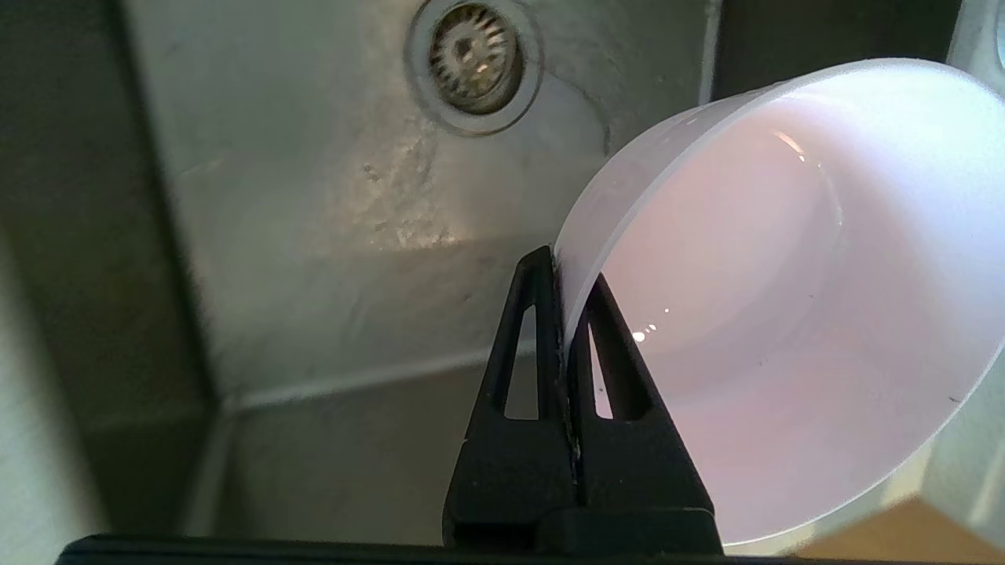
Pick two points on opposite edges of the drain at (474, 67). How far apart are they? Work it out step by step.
Actual span ≈ 11.5 cm
Opposite edges: (407, 67), (541, 67)
Span in pixels = 541 − 407 = 134 px
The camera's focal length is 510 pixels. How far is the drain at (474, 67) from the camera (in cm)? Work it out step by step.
Depth = focal length × actual span ÷ span in pixels = 510 × 11.5 ÷ 134 = 43.8 cm
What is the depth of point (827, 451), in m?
0.16
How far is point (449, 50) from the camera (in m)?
0.41
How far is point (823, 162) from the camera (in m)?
0.16
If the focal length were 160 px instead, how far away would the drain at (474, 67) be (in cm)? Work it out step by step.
Depth = focal length × actual span ÷ span in pixels = 160 × 11.5 ÷ 134 = 13.7 cm
